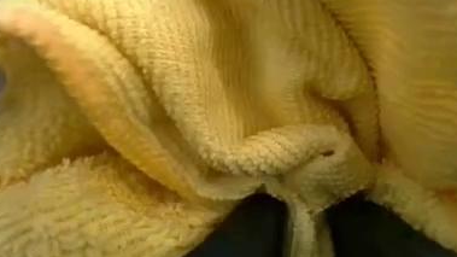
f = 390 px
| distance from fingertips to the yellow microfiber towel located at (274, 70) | 4.0 centimetres |
